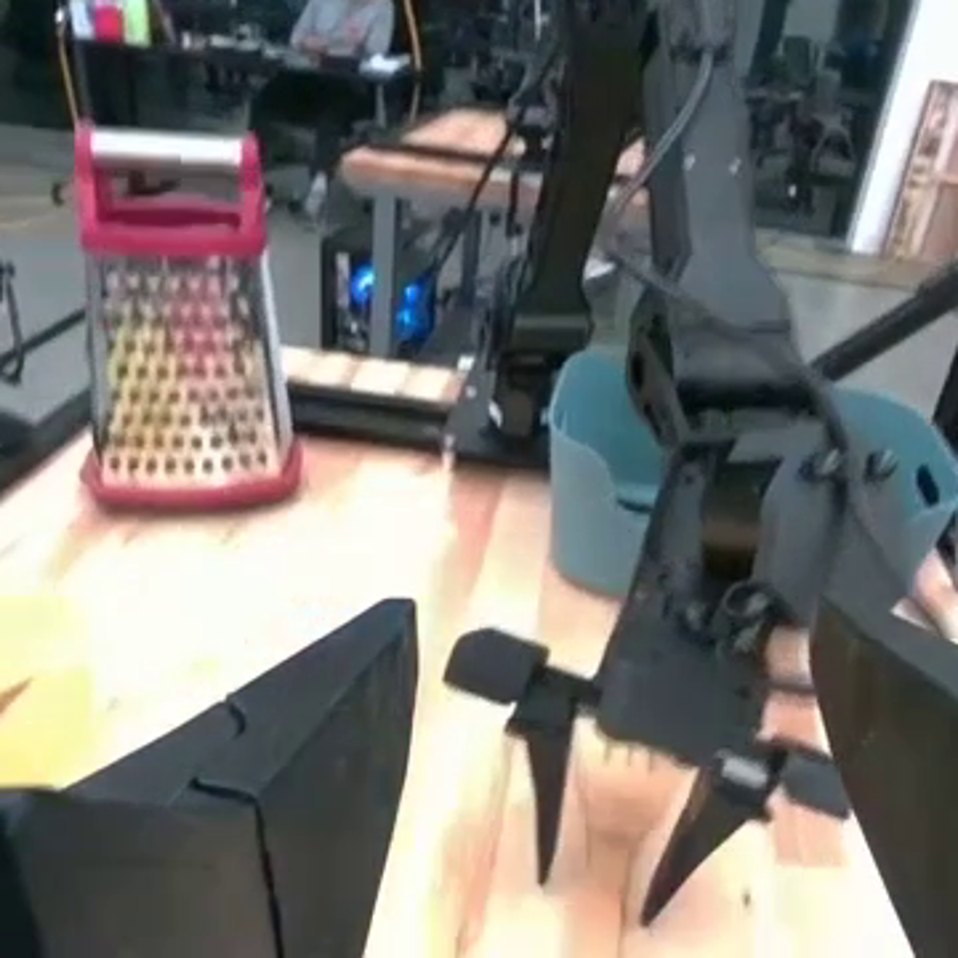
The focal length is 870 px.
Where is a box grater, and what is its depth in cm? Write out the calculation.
Location: (198, 451)
Endpoints: (185, 137), (192, 510)
Size in pixels = √((192 − 185)² + (510 − 137)²) = 373 px
Physical size ≈ 25.3 cm
Distance from the camera = focal length × physical size / size in pixels = 870 × 25.3 / 373 = 59.0 cm
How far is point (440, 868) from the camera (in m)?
0.411
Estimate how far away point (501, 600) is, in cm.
59.5
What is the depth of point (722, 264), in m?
0.412
